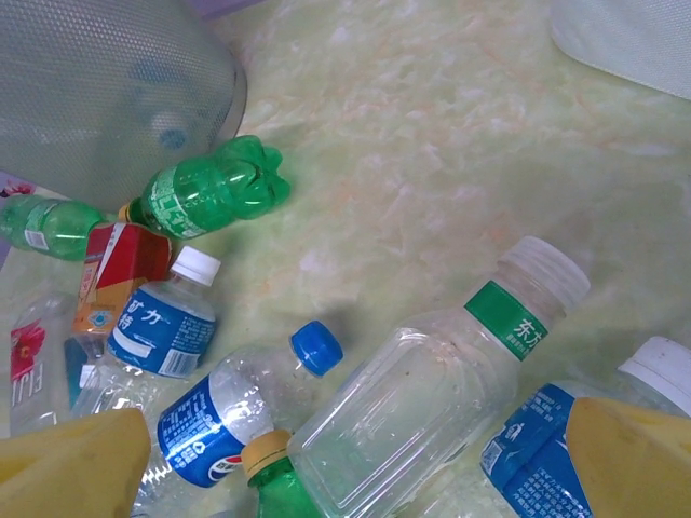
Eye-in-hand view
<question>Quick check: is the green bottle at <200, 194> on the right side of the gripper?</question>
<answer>no</answer>
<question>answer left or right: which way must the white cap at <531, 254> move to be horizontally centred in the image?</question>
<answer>left</answer>
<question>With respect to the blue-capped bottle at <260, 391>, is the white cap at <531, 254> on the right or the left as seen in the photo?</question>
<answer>right</answer>
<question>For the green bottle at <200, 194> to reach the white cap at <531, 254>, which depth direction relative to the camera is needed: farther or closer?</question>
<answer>closer</answer>
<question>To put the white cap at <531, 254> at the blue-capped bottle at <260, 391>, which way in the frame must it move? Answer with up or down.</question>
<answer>down</answer>
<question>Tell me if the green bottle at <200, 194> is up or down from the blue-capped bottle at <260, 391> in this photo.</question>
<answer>up</answer>
